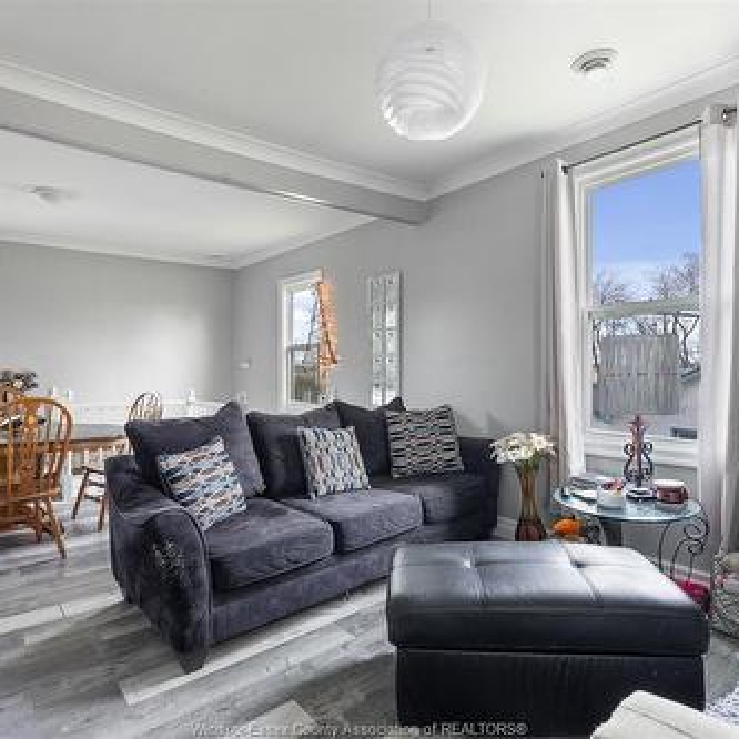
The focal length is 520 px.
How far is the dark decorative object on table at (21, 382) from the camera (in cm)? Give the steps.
Opposite edges: (0, 380), (38, 381)
Physical span ≈ 39.4 cm
Apparent span = √((38 − 0)² + (381 − 380)²) = 38 px
Depth = focal length × physical span ÷ apparent span = 520 × 39.4 ÷ 38 = 539.2 cm
